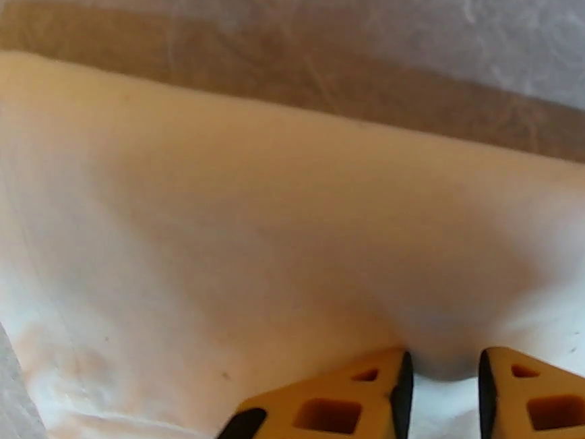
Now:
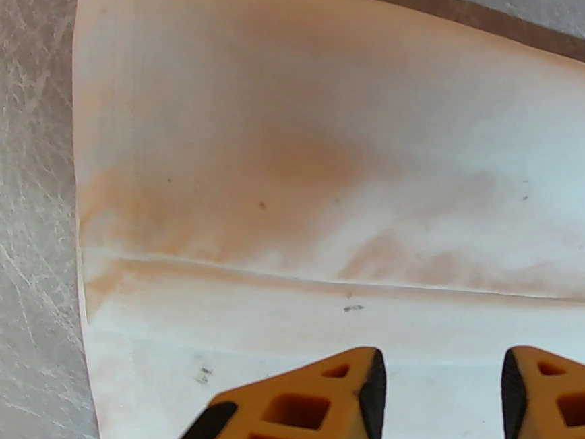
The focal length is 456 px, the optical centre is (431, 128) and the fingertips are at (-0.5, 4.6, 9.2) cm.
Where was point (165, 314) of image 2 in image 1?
out of view
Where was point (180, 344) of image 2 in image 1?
out of view
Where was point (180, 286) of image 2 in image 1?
out of view
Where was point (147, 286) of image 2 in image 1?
out of view
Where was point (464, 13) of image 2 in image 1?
[524, 106]
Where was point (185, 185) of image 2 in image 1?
[126, 346]
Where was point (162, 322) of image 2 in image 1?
out of view
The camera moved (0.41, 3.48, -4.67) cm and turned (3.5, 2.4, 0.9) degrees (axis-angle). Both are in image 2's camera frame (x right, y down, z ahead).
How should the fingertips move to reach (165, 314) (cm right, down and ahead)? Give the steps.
Same point in image 1: out of view, so can't triangulate
Estimated depth ≈ 11.1 cm
Right of the camera ≈ -8.2 cm
Down from the camera ≈ 5.7 cm
Offset = (right, down, depth) - fingertips = (-8.2, 5.7, 11.1) - (-0.5, 4.6, 9.2) = (-7.7, 1.1, 1.9) cm
Is that point where the fingertips would close? no
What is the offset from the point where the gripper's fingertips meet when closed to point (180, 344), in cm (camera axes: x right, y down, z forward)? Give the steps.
Same point in image 1: out of view, so can't triangulate
Estimated depth ≈ 11.5 cm
Right of the camera ≈ -8.1 cm
Down from the camera ≈ 6.9 cm
Offset = (right, down, depth) - fingertips = (-8.1, 6.9, 11.5) - (-0.5, 4.6, 9.2) = (-7.6, 2.3, 2.3) cm
Is that point where the fingertips would close? no
